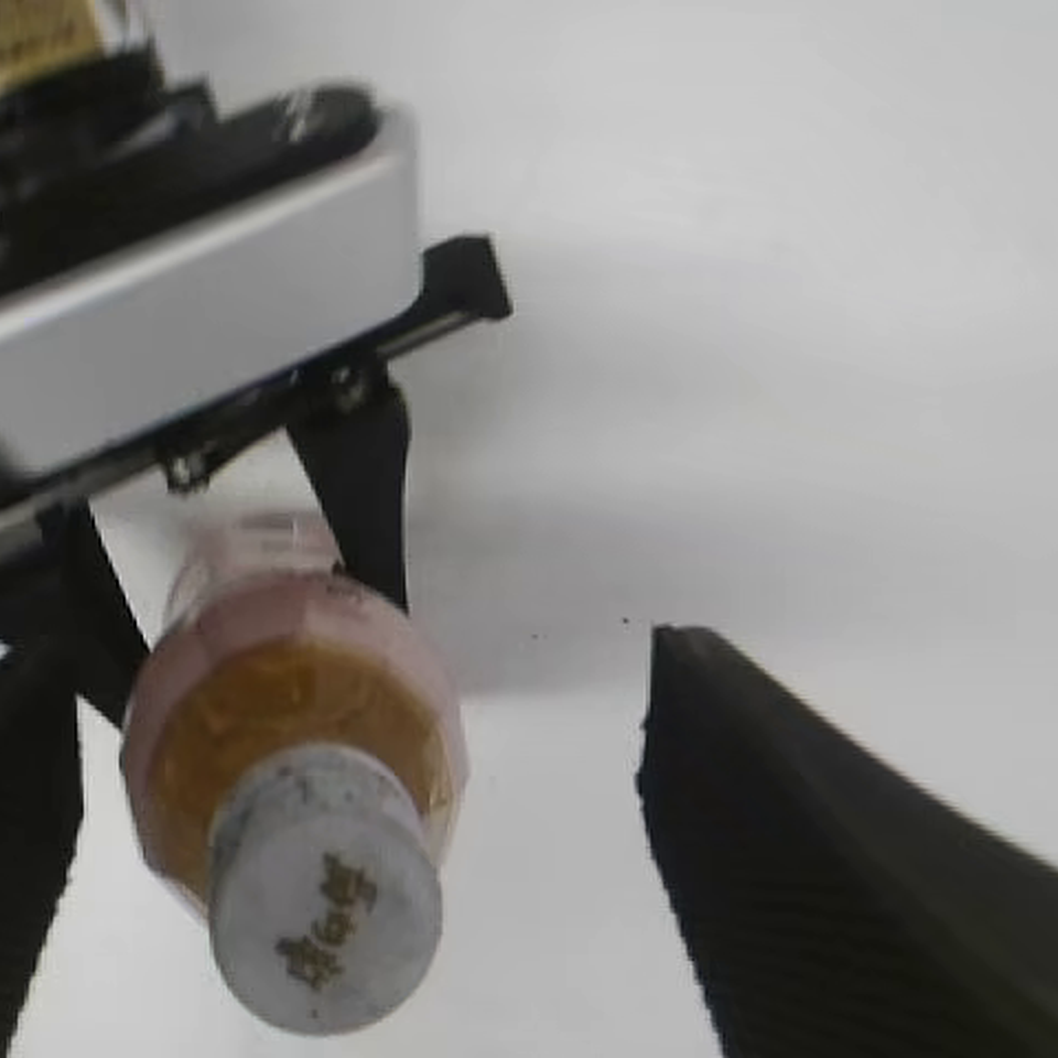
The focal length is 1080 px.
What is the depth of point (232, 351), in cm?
14.7
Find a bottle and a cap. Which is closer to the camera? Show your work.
Bottle: pixel (289, 704), depth ≈ 17.1 cm
Cap: pixel (325, 918), depth ≈ 13.3 cm
Compare the depths: 13.3 < 17.1
Closer to the camera: cap
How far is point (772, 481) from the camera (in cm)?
36.3
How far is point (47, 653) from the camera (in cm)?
11.1
